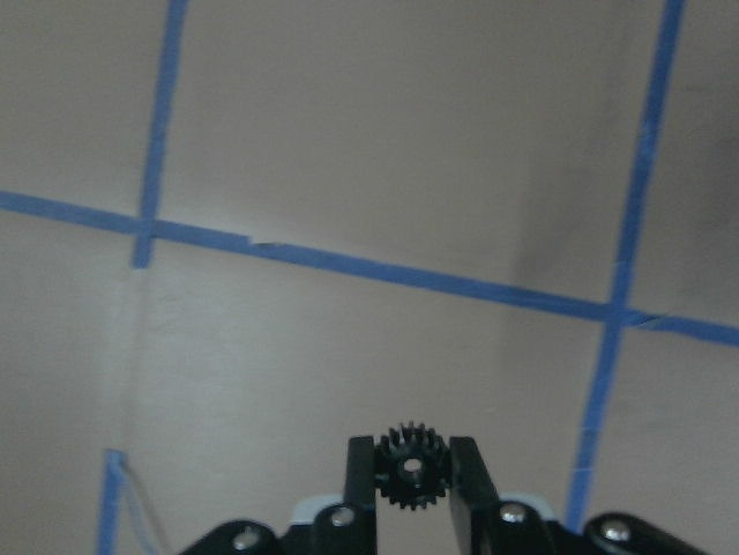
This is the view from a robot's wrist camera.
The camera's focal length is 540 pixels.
### Does the small black bearing gear measure wider than 0.03 m across? Return a boolean.
false

### Distance of the small black bearing gear from the lens? Use a full sentence.
The picture puts the small black bearing gear at a depth of 0.144 m.

